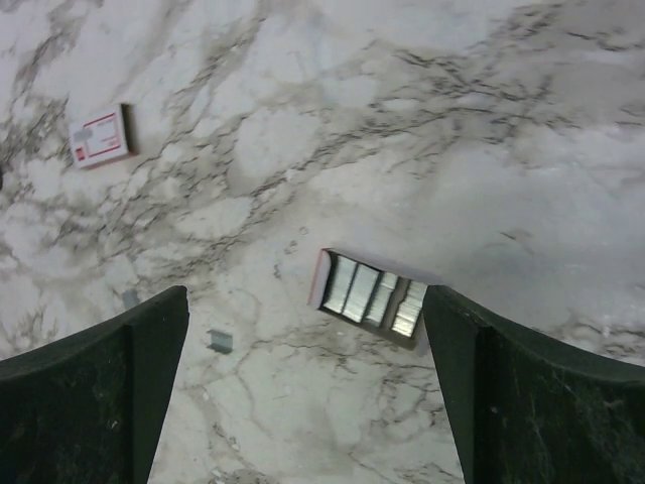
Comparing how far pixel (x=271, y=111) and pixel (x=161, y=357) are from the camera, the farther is pixel (x=271, y=111).
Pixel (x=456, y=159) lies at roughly 8.1 inches from the camera.
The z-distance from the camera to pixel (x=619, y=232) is 7.0 inches.
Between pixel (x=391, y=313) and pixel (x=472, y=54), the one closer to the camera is pixel (x=472, y=54).
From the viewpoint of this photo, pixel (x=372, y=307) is 9.1 inches away.
